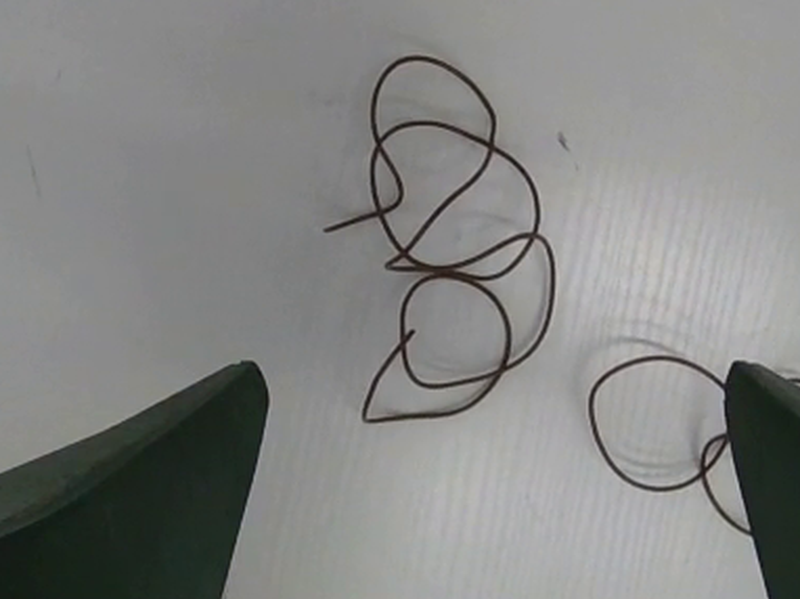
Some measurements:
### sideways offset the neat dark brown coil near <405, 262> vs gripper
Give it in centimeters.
2.2cm to the left

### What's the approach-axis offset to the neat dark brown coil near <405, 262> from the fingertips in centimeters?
11.8cm

